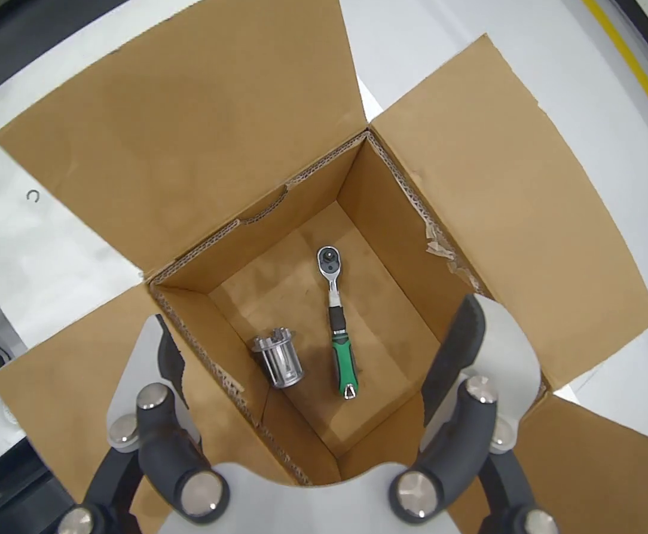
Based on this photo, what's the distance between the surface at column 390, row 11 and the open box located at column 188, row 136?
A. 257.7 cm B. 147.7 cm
B
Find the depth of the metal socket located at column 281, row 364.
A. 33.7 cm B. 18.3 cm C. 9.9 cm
A
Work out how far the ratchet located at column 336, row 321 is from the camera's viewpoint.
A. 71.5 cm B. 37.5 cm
B
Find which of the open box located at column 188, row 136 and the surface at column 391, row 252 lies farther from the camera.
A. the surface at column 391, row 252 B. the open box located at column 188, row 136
A
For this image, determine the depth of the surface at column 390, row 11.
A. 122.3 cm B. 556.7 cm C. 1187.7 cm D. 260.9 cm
A
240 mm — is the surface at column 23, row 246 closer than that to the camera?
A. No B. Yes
A
